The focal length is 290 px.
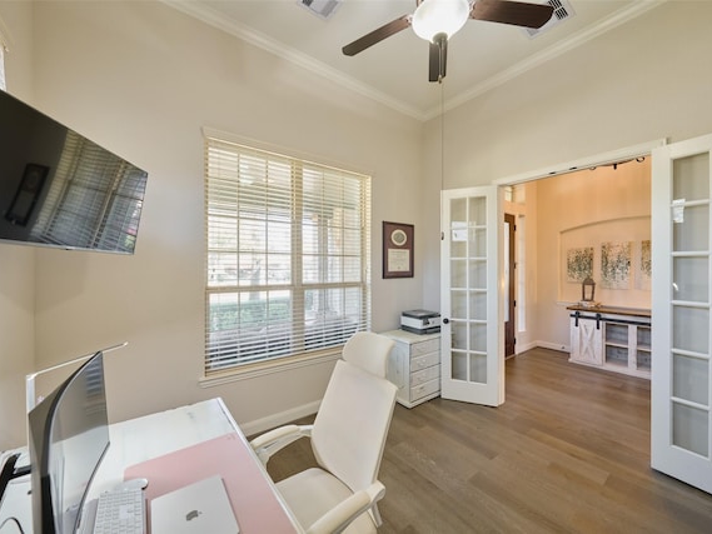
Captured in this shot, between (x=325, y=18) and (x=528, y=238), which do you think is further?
(x=528, y=238)

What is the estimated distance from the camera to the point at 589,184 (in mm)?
4590

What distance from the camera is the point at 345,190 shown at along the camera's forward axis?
10.3 ft

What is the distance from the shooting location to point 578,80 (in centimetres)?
253

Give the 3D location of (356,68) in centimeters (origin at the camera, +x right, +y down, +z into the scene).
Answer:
(0, -198, 290)

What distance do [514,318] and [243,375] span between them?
420 cm

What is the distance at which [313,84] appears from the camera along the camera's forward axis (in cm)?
286

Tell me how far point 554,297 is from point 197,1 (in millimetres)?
5936

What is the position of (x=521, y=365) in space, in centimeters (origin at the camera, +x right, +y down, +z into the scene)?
(241, 144, 425)

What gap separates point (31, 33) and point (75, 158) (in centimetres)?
143

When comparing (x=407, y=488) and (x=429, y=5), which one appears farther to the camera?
(x=407, y=488)

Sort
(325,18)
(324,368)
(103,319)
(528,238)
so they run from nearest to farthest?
(103,319) < (325,18) < (324,368) < (528,238)

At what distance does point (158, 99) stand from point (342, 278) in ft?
6.89

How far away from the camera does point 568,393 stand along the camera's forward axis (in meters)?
3.31

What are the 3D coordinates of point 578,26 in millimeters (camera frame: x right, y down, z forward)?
(1846, -1987, 2409)

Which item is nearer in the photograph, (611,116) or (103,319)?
(103,319)

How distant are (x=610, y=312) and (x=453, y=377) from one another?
8.66 feet

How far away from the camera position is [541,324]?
515 cm

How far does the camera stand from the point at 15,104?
0.80 metres

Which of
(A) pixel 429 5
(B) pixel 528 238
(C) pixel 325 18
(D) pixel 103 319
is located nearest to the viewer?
(A) pixel 429 5

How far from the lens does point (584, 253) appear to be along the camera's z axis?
468 cm

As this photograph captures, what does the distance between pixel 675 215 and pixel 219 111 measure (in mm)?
3432

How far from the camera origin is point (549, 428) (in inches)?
102
